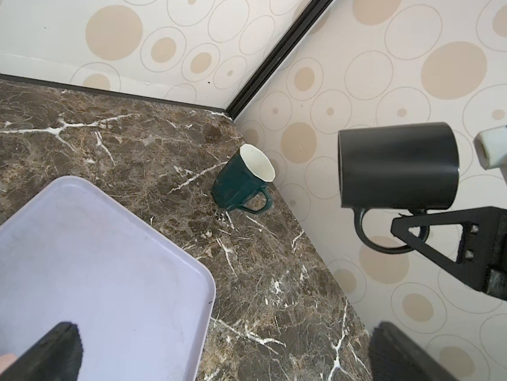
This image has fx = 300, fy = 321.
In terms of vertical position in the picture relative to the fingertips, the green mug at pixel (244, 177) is further up.
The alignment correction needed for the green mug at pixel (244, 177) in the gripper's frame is 4.1 centimetres to the right and 15.4 centimetres down.
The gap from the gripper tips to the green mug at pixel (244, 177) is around 43.2 centimetres.
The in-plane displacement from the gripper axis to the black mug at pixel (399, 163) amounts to 16.6 centimetres to the right and 2.8 centimetres down.
